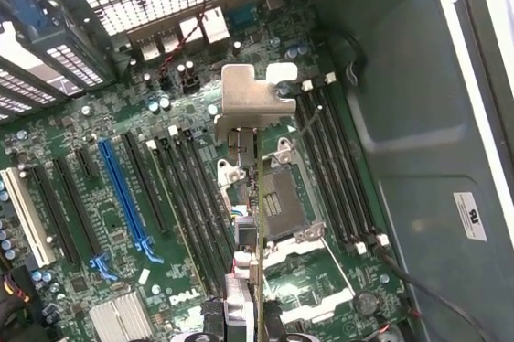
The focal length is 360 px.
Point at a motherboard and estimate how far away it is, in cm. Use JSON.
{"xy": [121, 197], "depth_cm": 30.1}
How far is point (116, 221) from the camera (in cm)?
31.1
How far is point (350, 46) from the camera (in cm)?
27.0
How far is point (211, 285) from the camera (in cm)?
31.3
